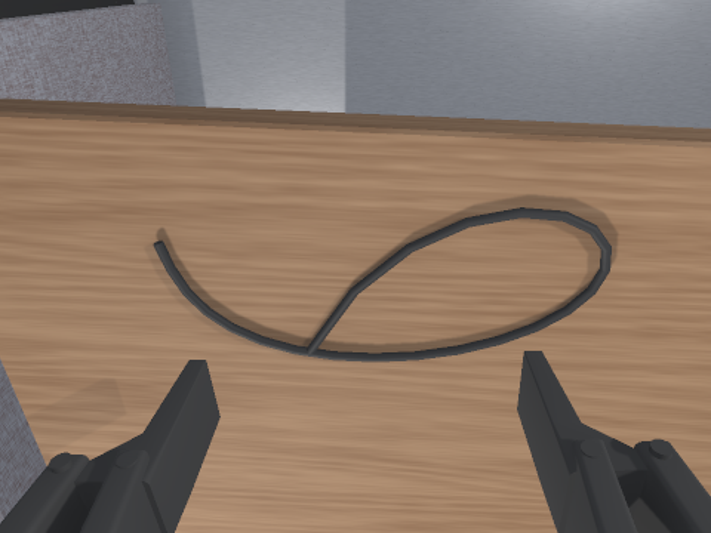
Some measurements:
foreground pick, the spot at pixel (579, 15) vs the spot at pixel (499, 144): The spot at pixel (499, 144)
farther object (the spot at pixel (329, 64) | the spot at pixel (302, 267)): The spot at pixel (329, 64)
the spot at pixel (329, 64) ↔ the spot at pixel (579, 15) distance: 15.6 inches
